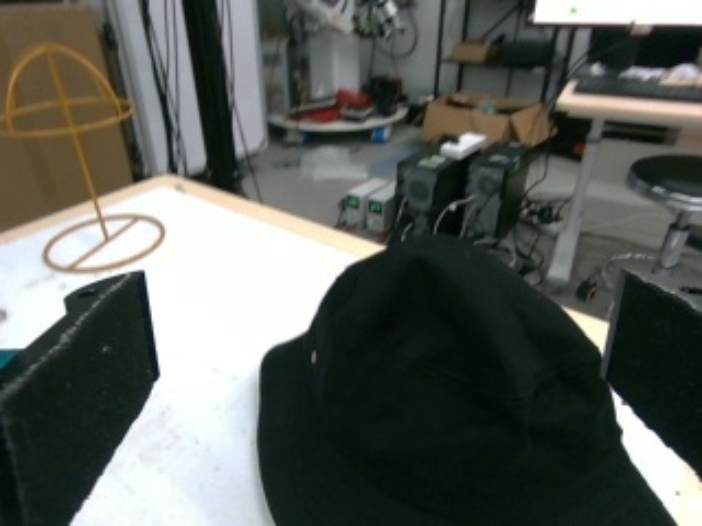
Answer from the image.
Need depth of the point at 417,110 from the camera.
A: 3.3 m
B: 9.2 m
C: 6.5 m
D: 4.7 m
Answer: A
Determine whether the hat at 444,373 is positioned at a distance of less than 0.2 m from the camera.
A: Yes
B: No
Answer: B
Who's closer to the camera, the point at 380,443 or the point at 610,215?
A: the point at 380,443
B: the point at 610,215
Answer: A
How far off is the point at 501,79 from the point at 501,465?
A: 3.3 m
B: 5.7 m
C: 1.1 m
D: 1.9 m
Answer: A
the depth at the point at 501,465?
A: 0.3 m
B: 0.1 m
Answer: A
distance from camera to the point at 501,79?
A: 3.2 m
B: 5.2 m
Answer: A
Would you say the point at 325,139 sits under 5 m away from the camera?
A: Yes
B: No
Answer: A
